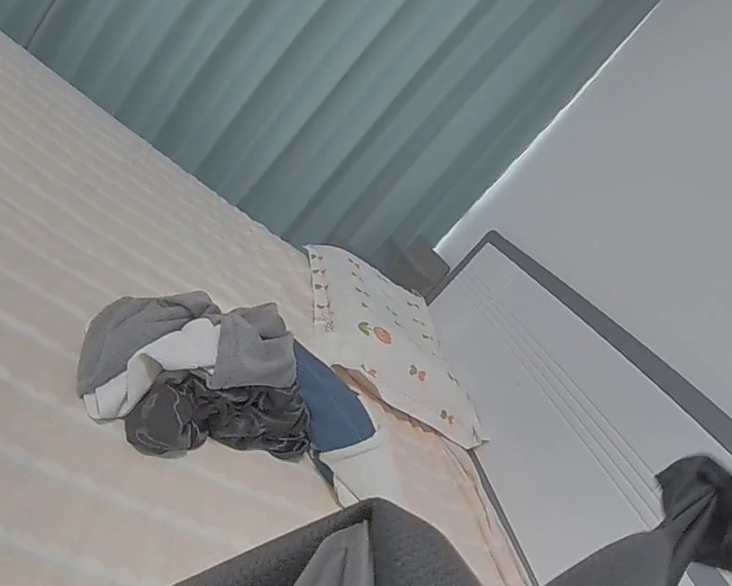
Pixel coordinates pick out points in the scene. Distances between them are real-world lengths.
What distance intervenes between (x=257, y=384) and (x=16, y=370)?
0.266 metres

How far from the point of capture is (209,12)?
4.665 feet

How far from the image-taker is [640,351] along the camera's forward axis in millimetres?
833

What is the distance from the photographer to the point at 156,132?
1.558 meters

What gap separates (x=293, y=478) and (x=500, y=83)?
1.619 m

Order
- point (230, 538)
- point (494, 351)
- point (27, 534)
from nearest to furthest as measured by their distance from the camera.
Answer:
1. point (27, 534)
2. point (230, 538)
3. point (494, 351)

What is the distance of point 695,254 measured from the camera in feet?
2.822

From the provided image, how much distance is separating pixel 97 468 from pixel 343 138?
1.485 m

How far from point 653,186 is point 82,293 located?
126.7cm

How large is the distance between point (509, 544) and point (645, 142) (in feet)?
3.735

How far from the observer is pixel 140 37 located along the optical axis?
4.648ft

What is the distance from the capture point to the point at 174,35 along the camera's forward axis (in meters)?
1.434

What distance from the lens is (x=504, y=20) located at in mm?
1565

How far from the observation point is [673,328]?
0.809m

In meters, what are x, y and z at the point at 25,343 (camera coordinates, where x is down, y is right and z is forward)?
(0.053, -0.363, 0.432)

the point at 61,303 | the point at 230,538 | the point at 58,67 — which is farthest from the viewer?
the point at 58,67

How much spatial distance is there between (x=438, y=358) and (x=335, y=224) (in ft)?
2.745

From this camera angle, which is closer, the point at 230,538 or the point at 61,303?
the point at 230,538

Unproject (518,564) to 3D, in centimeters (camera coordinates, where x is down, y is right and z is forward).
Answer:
(49.4, 27.5, 75.2)

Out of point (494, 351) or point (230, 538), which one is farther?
point (494, 351)

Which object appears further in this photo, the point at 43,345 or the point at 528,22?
the point at 528,22

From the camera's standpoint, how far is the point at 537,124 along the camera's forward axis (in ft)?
5.739

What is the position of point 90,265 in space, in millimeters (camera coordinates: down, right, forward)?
(-40, -401, 624)
